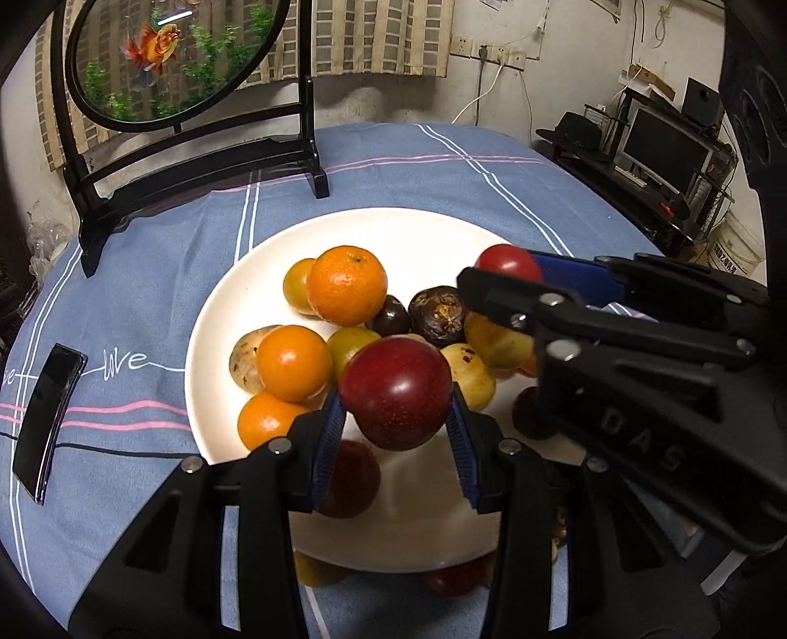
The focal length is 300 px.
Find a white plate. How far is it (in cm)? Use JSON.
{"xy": [419, 524], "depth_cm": 11.9}
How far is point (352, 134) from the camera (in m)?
0.458
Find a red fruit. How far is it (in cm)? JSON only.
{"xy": [397, 387], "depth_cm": 9.1}
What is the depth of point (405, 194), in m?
0.327
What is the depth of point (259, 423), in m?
0.120
